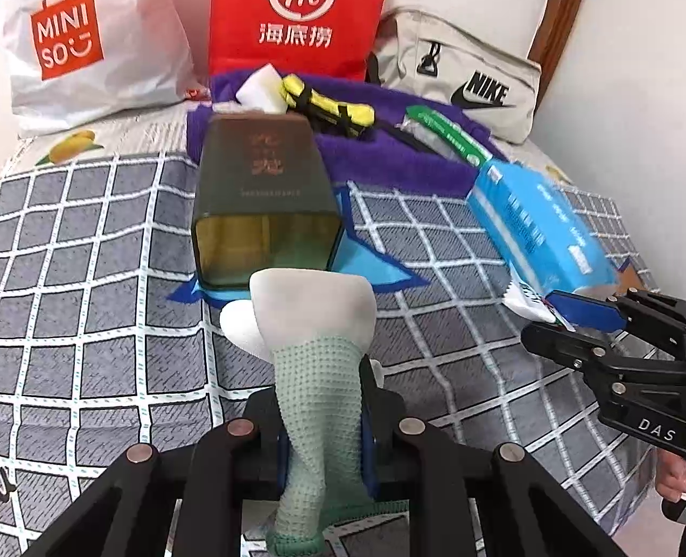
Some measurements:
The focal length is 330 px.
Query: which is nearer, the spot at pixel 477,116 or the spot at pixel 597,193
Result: the spot at pixel 477,116
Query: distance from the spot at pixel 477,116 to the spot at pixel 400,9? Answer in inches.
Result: 8.5 inches
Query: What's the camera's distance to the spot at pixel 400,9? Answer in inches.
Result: 15.1 inches
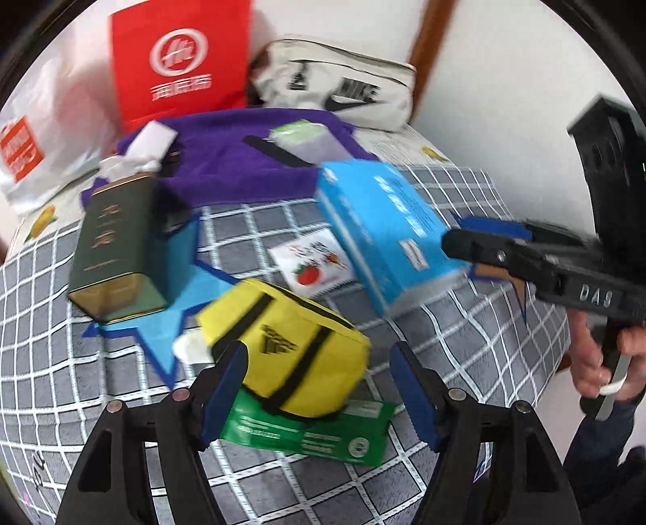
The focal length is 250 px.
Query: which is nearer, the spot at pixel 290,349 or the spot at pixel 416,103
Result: the spot at pixel 290,349
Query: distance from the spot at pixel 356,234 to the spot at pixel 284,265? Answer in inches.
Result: 2.7 inches
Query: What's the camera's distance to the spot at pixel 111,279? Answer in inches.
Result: 4.9 inches
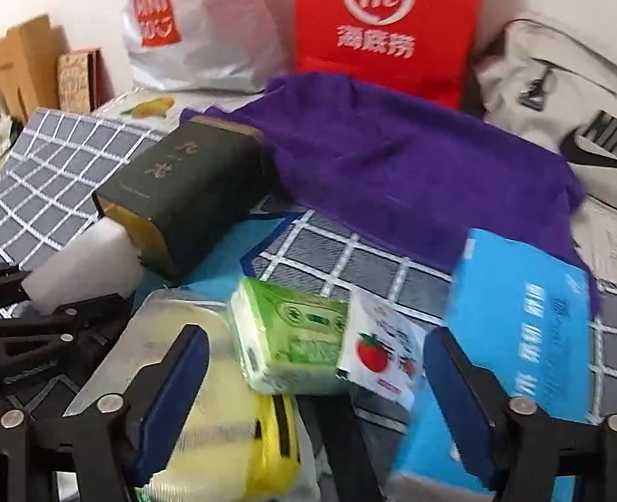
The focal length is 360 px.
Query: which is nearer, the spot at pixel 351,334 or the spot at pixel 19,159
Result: the spot at pixel 351,334
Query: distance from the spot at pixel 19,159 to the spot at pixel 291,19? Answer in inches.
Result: 17.5 inches
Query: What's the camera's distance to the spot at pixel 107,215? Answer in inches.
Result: 9.1 inches
